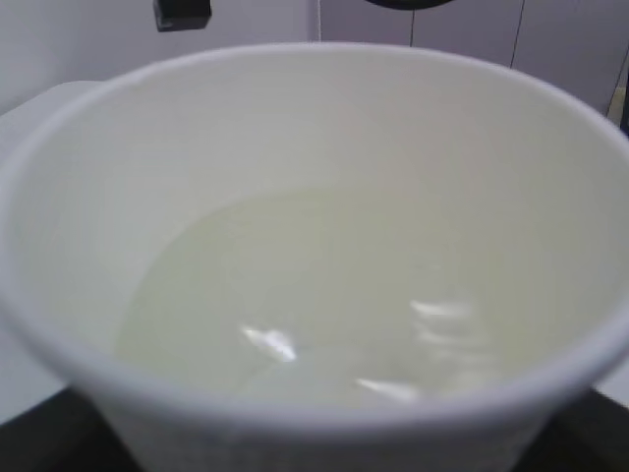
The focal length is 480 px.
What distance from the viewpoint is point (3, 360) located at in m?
0.250

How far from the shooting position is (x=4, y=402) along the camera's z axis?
0.751 ft

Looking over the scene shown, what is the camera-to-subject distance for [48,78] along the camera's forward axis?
1.958ft

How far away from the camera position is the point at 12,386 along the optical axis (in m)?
0.237

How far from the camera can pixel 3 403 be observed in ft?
0.749

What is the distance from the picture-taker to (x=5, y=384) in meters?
0.237

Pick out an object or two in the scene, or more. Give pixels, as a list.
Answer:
- cup (314, 247)
